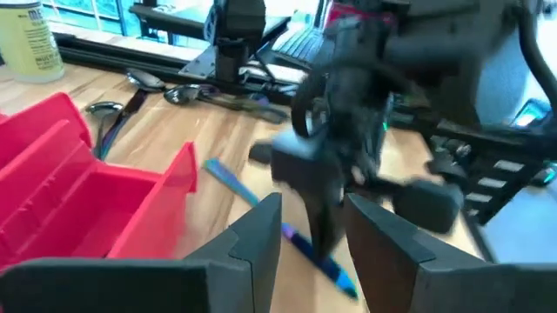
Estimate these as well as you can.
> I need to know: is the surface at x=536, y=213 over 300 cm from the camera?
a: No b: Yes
a
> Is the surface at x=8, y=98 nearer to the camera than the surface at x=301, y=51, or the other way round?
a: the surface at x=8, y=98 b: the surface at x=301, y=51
a
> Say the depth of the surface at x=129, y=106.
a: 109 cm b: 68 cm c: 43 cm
c
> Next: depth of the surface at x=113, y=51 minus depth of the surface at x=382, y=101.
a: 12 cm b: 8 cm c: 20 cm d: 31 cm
d
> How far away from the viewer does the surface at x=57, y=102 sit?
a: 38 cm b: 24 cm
b
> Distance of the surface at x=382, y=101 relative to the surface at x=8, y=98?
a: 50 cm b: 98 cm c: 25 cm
a
